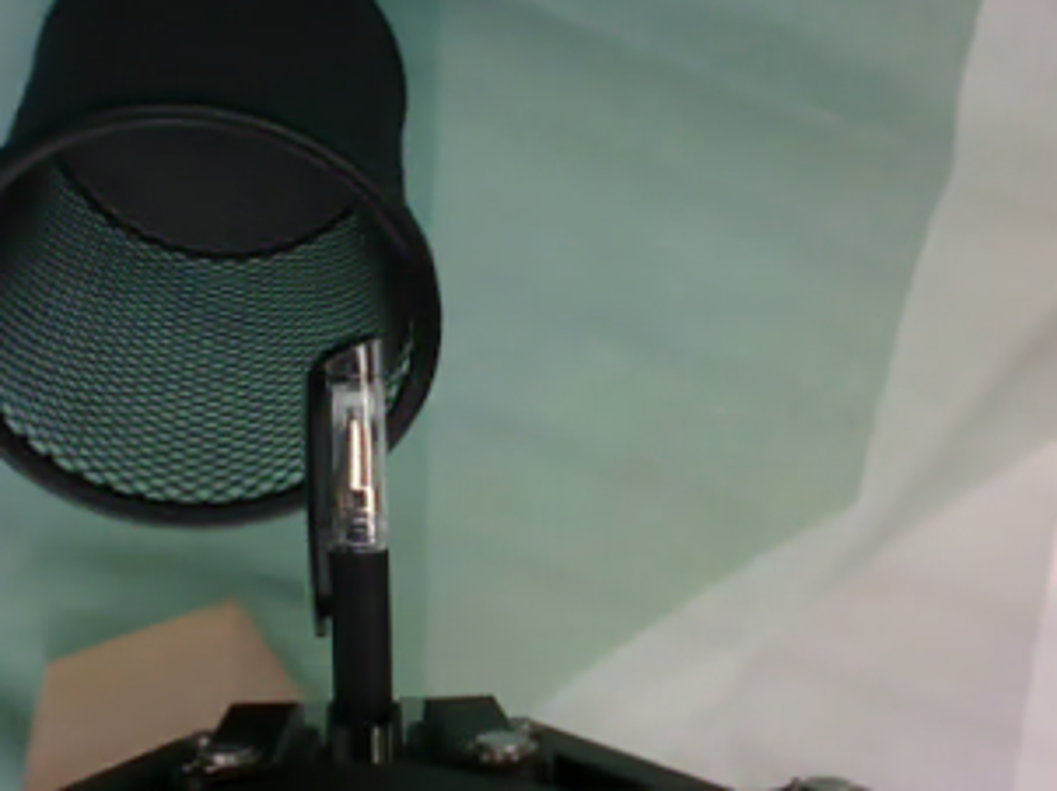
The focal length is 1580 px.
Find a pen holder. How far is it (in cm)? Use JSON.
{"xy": [176, 246], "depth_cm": 37.7}
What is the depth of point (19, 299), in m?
0.32
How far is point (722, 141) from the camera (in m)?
0.37
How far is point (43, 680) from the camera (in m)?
0.45
